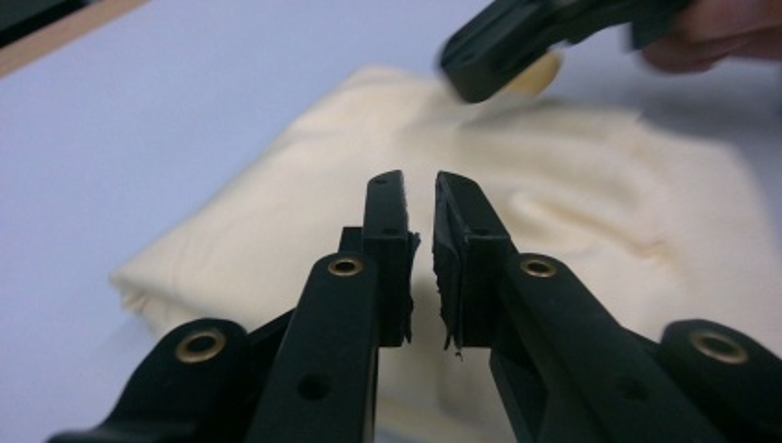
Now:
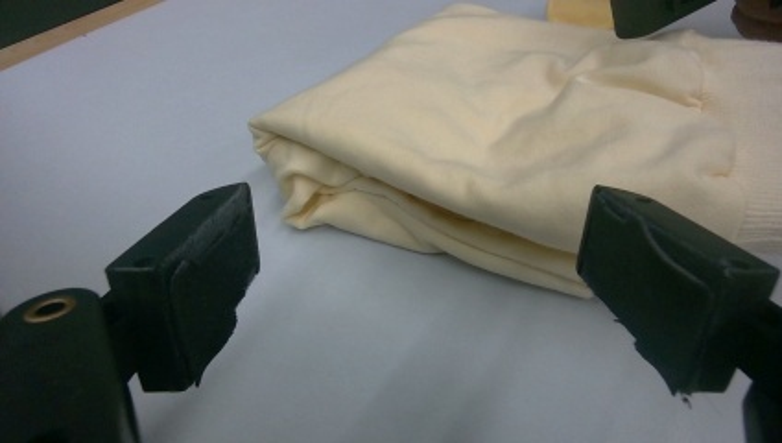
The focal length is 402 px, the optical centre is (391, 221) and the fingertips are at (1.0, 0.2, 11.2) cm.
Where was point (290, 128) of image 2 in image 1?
[158, 286]
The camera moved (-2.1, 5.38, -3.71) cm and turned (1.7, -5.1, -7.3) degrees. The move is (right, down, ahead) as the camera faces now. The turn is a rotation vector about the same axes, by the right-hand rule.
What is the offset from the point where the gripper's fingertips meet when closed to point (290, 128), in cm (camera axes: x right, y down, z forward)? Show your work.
Match in image 1: (158, 286)
Lens distortion: small
With the camera's turn undone = (158, 286) rotated by (-1.7, 5.1, 7.3) degrees = (196, 268)
Parallax in y = 268 - 128 = 140 px
Pixels from centre = 268 - 221 = 47 px
Depth = (focal length * move down - pixels from centre * move ahead) / parallax = (402 * 5.38 - 47 * (-3.71)) / 140 = (2162.76 - (-174.37)) / 140 = 2337.13 / 140 = 16.7 cm
Right of the camera = (x - centre x) * depth / focal length = (290 - 391) * 16.7 / 402 = -4.2 cm
Down from the camera = (y - centre y) * depth / focal length = (128 - 221) * 16.7 / 402 = -3.9 cm
From the fingertips = (right, down, depth) - fingertips = (-4.2, -3.9, 16.7) - (1.0, 0.2, 11.2) = (-5.2, -4.1, 5.5) cm
Between the fingers? no
